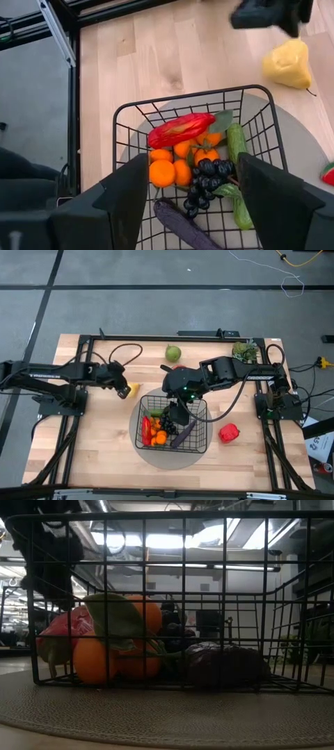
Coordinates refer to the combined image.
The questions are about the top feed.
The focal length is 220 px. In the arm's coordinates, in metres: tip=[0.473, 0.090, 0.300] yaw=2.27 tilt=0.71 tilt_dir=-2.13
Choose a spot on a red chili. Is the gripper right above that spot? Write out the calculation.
Red chili: pixel (181, 130)
Where the gripper would land: (215, 183)
Gap right in the image ~ -0.050 m
Gap up in the image ~ 0.083 m
Image right, in the arm's axes = (cos(yaw), sin(yaw)) = (cos(2.27), sin(2.27)) = (-0.644, 0.765)
Image up, in the arm's axes = (-sin(yaw), cos(yaw)) = (-0.765, -0.644)
Move = gap right * image right + gap up * image up = -0.050 * (-0.644, 0.765) + 0.083 * (-0.765, -0.644) = (-0.031, -0.092) m
Target = tip + move = (0.473, 0.090) + (-0.031, -0.092) = (0.442, -0.002) m
Distance to move = sqrt((-0.031)**2 + (-0.092)**2) = 0.097 m
Lined up (within 0.02 m)? 0.097 >= 0.02, so no
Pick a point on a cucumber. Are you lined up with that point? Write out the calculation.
Cucumber: pixel (235, 141)
Where the gripper would land: (215, 183)
Gap right in the image ~ 0.033 m
Gap up in the image ~ 0.069 m
Image right, in the arm's axes = (cos(yaw), sin(yaw)) = (cos(2.27), sin(2.27)) = (-0.644, 0.765)
Image up, in the arm's axes = (-sin(yaw), cos(yaw)) = (-0.765, -0.644)
Move = gap right * image right + gap up * image up = 0.033 * (-0.644, 0.765) + 0.069 * (-0.765, -0.644) = (-0.074, -0.019) m
Target = tip + move = (0.473, 0.090) + (-0.074, -0.019) = (0.399, 0.071) m
Distance to move = sqrt((-0.074)**2 + (-0.019)**2) = 0.076 m
Lined up (within 0.02 m)? 0.076 >= 0.02, so no
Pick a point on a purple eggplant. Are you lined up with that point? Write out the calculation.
Purple eggplant: pixel (176, 217)
Where the gripper would land: (215, 183)
Gap right in the image ~ -0.071 m
Gap up in the image ~ -0.052 m
Image right, in the arm's axes = (cos(yaw), sin(yaw)) = (cos(2.27), sin(2.27)) = (-0.644, 0.765)
Image up, in the arm's axes = (-sin(yaw), cos(yaw)) = (-0.765, -0.644)
Move = gap right * image right + gap up * image up = -0.071 * (-0.644, 0.765) + (-0.052) * (-0.765, -0.644) = (0.086, -0.021) m
Target = tip + move = (0.473, 0.090) + (0.086, -0.021) = (0.559, 0.069) m
Distance to move = sqrt(0.086**2 + (-0.021)**2) = 0.089 m
Lined up (within 0.02 m)? 0.089 >= 0.02, so no
